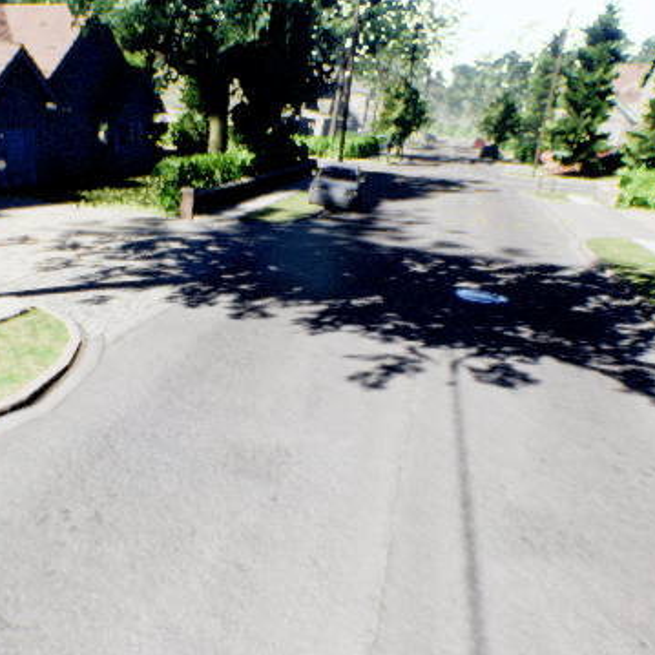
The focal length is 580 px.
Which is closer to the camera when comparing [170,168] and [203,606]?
[203,606]

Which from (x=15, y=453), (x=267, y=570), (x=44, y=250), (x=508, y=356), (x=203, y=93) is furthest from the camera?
(x=203, y=93)

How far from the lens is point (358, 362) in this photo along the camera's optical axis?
29.6 ft

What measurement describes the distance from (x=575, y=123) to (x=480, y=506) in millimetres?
49342

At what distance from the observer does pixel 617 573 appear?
5349 millimetres

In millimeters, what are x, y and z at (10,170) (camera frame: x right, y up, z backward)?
(-12873, 6359, -21997)

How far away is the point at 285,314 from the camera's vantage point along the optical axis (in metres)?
10.8

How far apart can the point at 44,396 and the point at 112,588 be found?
11.2 ft

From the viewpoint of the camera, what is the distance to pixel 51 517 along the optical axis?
4.82 meters

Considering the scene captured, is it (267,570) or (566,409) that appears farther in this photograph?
(566,409)

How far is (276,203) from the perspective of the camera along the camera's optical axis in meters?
23.6

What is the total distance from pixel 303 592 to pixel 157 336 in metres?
5.53

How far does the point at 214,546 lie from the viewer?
4826 mm

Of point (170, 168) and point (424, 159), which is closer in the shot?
point (170, 168)

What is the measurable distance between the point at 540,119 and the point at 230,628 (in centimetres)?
8366

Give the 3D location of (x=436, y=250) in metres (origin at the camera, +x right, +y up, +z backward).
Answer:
(3.03, 2.23, -17.77)

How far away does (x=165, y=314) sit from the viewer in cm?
1005

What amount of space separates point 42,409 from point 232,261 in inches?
315

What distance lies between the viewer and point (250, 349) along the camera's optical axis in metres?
9.01

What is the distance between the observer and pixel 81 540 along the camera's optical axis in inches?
182

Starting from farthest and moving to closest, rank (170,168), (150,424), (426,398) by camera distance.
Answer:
(170,168) → (426,398) → (150,424)

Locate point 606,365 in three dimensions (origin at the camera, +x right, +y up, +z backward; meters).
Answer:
(4.38, -0.62, -10.19)

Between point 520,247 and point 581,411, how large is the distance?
1211 centimetres
